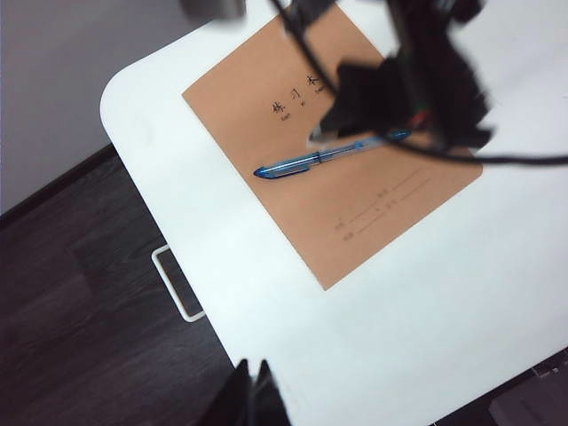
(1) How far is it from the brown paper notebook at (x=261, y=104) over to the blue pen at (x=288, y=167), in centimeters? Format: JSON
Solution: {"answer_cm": 7.7}
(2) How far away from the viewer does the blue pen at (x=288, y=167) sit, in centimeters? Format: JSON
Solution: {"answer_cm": 38.9}
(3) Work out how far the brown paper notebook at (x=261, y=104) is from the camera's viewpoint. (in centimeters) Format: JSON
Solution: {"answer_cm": 41.3}
